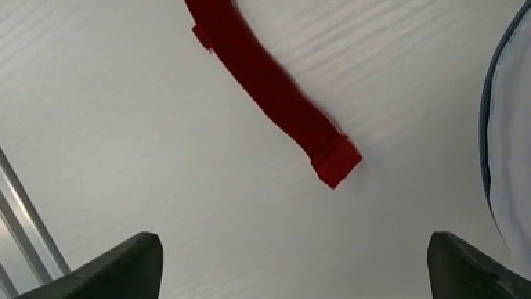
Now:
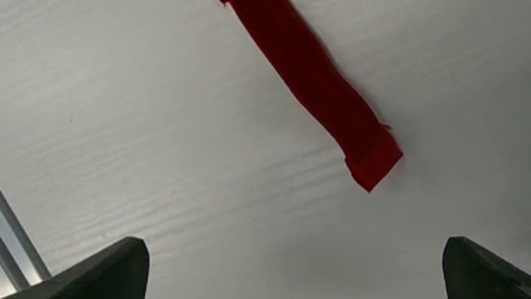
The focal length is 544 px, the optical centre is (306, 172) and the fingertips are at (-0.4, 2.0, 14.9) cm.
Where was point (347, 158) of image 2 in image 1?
[312, 161]
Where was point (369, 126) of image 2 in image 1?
[329, 136]
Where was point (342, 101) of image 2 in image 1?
[306, 118]
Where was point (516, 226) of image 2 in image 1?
[462, 210]
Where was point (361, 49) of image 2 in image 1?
[319, 78]
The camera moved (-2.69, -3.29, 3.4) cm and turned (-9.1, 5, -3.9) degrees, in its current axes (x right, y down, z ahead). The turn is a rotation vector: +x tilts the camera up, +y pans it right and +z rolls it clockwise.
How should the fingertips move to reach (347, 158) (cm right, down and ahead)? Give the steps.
In image 1: (312, 161)
Lens distortion: small
Without the rotation = (312, 161) rotated by (9.1, -5, 3.9) degrees = (268, 72)
Disparity in y = 72 - 158 = -86 px
Pixels from centre = 72 - 172 = -100 px
Depth = (focal length × move down - pixels from centre × move ahead) / disparity = (544 × (-3.29) - (-100) × 3.4) / (-86) = (-1789.76 - (-340)) / (-86) = -1449.76 / (-86) = 16.9 cm
Right of the camera = (x - centre x) × depth / focal length = (347 - 306) × 16.9 / 544 = 1.3 cm
Down from the camera = (y - centre y) × depth / focal length = (158 - 172) × 16.9 / 544 = -0.4 cm
Offset = (right, down, depth) - fingertips = (1.3, -0.4, 16.9) - (-0.4, 2.0, 14.9) = (1.7, -2.4, 2.0) cm
Between the fingers? no
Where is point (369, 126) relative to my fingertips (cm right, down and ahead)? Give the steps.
In image 1: (329, 136)
Lens distortion: small
Without the rotation = (329, 136) rotated by (9.1, -5, 3.9) degrees = (287, 48)
Disparity in x = 287 - 369 = -82 px
Pixels from centre = 287 - 306 = -19 px
Depth = (focal length × move right - pixels from centre × move ahead) / disparity = (544 × (-2.69) - (-19) × 3.4) / (-82) = (-1463.36 - (-64.6)) / (-82) = -1398.76 / (-82) = 17.1 cm
Right of the camera = (x - centre x) × depth / focal length = (369 - 306) × 17.1 / 544 = 2.0 cm
Down from the camera = (y - centre y) × depth / focal length = (126 - 172) × 17.1 / 544 = -1.4 cm
Offset = (right, down, depth) - fingertips = (2.0, -1.4, 17.1) - (-0.4, 2.0, 14.9) = (2.4, -3.4, 2.2) cm
Between the fingers? no
